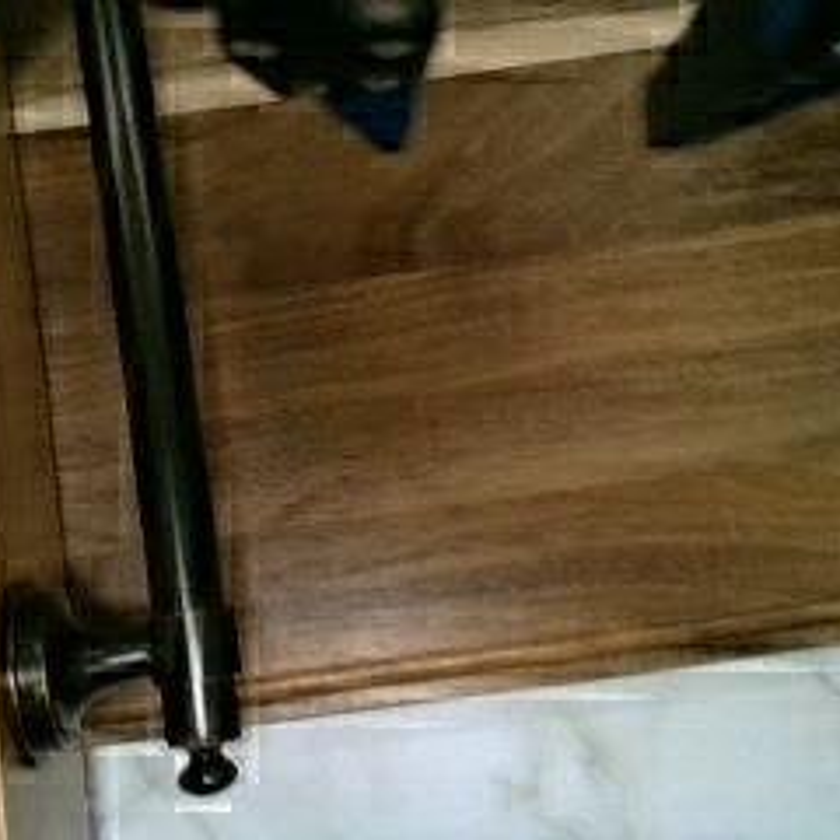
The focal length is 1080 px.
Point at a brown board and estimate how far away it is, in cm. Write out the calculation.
Pixel: (537, 421)
Edges: (530, 71), (616, 671)
Size in pixels = √((616 - 530)² + (671 - 71)²) = 606 px
Physical size ≈ 21.9 cm
Distance from the camera = focal length · physical size / size in pixels = 1080 · 21.9 / 606 = 39.0 cm
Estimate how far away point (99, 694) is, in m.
0.30
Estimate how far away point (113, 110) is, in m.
0.33
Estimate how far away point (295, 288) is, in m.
0.39
